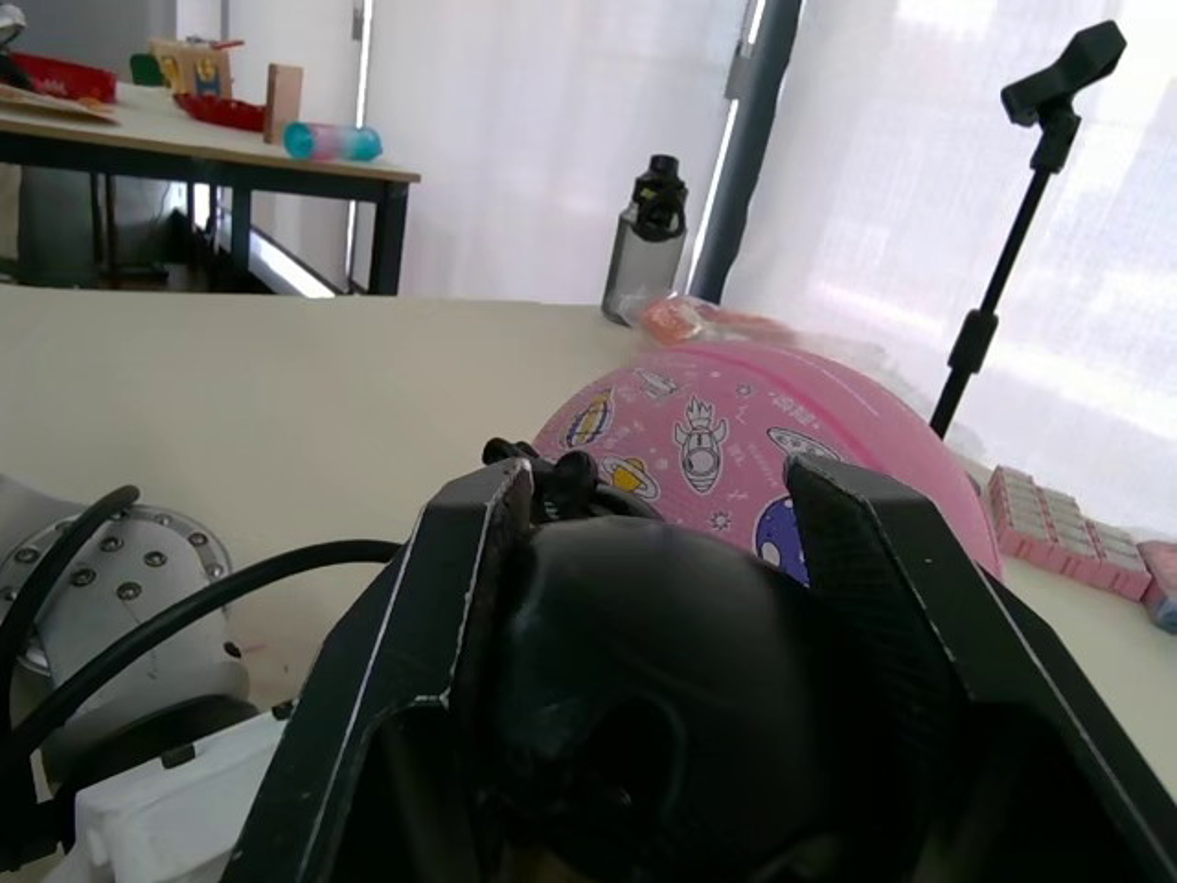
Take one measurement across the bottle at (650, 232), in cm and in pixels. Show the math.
Actual size ~ 17.4 cm
Endpoints: (638, 293), (666, 156)
Size in pixels = sqrt((666 - 638)**2 + (293 - 156)**2) = 140 px
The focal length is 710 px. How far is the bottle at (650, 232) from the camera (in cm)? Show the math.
Depth = focal length * actual size / size in pixels = 710 * 17.4 / 140 = 88.2 cm
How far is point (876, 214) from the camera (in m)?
0.920
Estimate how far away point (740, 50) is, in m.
1.029
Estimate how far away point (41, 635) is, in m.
0.179
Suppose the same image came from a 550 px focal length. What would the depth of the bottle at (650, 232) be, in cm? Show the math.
Depth = focal length * actual size / size in pixels = 550 * 17.4 / 140 = 68.4 cm
